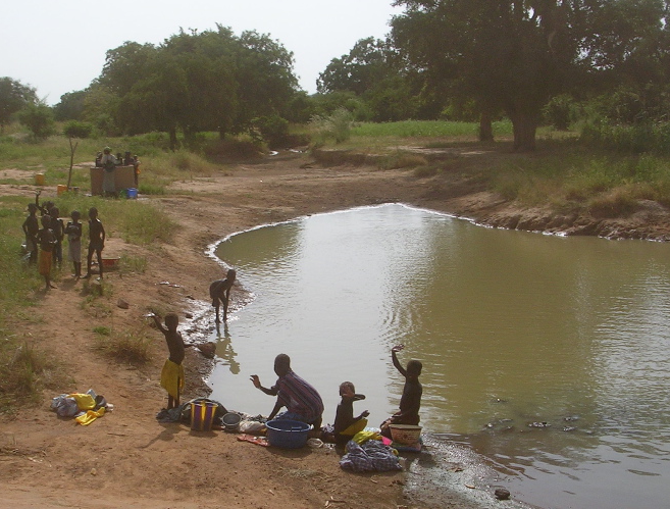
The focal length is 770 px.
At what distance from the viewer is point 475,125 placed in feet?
164

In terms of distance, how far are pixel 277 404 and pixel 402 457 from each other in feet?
4.66

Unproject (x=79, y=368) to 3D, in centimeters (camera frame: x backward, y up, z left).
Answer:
(-905, -134, 300)

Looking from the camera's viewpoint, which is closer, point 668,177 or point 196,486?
point 196,486

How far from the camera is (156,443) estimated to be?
7389 mm

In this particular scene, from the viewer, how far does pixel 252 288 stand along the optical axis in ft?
51.9

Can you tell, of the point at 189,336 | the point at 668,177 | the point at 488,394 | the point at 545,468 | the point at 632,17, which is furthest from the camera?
the point at 632,17

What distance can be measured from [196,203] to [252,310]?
37.6 feet

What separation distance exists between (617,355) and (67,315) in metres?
7.85

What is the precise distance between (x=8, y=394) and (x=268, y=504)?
3267 mm

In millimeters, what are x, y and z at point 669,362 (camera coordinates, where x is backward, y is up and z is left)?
(-10755, -1507, -4665)

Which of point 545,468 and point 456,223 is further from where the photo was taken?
point 456,223

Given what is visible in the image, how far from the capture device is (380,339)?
12149 millimetres

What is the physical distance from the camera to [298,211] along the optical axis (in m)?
26.9

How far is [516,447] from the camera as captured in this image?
808 cm

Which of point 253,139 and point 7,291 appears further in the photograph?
point 253,139

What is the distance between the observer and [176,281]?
48.5 ft

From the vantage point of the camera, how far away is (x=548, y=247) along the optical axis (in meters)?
20.5

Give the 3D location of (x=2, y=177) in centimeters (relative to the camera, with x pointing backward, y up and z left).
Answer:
(-2554, 254, 1103)

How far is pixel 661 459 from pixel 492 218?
677 inches

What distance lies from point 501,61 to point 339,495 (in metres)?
26.2

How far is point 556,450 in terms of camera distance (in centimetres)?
799

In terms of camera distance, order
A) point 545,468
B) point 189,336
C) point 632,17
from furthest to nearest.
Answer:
point 632,17 → point 189,336 → point 545,468
